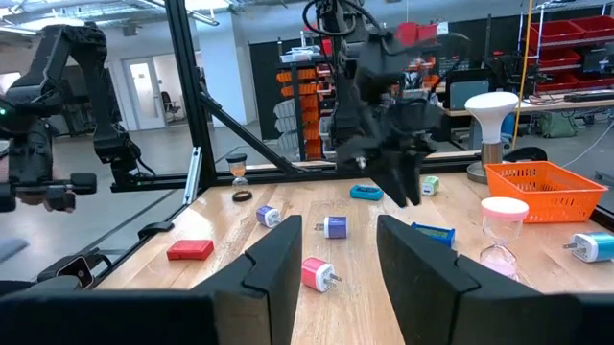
<question>Is point (186, 73) or is point (125, 48) the farther one from the camera? Answer in a sentence.</question>
<answer>Point (125, 48) is deeper.</answer>
<question>I'd like the distance from the camera to point (609, 97). No need to be exact. Answer in a sentence.</question>
<answer>The depth is 2.0 m.</answer>
<question>How far do you reckon point (245, 129) is from point (97, 99)? No need to be exact. Tell me briefly.</question>
<answer>Roughly 0.3 m in a straight line.</answer>
<question>How much distance separates the camera from point (245, 129)? No need to be exact. Answer in a sentence.</question>
<answer>Its depth is about 0.8 m.</answer>
<question>Estimate how far from the lens point (97, 99) is. No need to be exact. Answer in a sentence.</question>
<answer>Point (97, 99) sits about 0.7 m away.</answer>
<question>Estimate the camera's range to point (531, 107). No need to be exact. Tell me briefly.</question>
<answer>Around 2.0 m.</answer>
